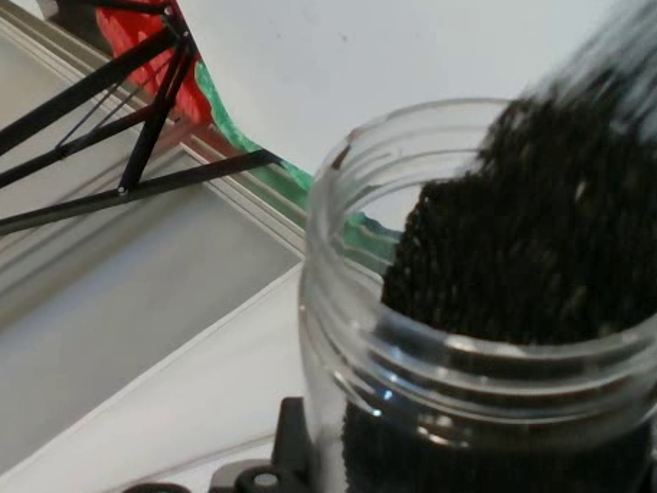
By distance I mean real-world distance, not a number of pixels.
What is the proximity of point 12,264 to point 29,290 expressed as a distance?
0.132 feet

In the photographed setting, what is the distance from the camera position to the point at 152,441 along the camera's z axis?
0.852m

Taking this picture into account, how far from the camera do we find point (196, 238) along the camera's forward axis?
1088mm

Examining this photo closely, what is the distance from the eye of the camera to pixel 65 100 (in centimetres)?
89.4

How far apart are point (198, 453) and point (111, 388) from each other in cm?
15.5

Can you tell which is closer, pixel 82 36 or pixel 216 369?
pixel 216 369

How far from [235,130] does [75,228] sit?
25.7 centimetres

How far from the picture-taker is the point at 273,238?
101.0 centimetres

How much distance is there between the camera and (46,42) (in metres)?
1.575

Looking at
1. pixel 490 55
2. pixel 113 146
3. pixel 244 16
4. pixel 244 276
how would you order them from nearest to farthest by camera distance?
pixel 490 55 < pixel 244 16 < pixel 244 276 < pixel 113 146

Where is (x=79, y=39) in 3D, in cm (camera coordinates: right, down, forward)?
(-44.0, -36.6, 154.5)

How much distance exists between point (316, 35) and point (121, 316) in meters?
0.536

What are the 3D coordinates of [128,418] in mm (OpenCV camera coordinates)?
(-206, 178, 884)

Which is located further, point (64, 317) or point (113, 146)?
point (113, 146)

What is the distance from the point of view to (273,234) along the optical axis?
3.294ft

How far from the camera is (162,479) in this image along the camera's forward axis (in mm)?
807

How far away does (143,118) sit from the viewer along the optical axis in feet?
3.631
